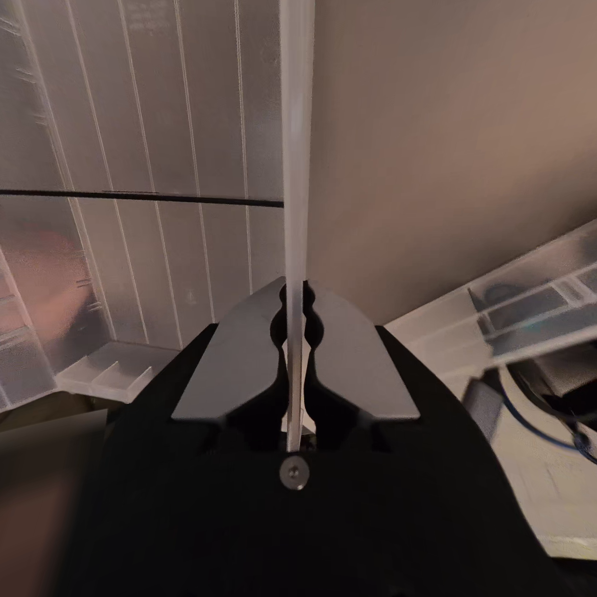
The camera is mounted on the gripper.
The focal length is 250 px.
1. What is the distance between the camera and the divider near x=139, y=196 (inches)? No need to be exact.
7 inches
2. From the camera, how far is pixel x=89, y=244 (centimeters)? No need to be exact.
19 centimeters
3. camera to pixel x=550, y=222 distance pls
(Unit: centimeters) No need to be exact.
18 centimeters
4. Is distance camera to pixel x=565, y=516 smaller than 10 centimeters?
No
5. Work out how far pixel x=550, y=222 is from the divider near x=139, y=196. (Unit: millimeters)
292 millimeters
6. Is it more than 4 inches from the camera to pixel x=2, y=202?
Yes
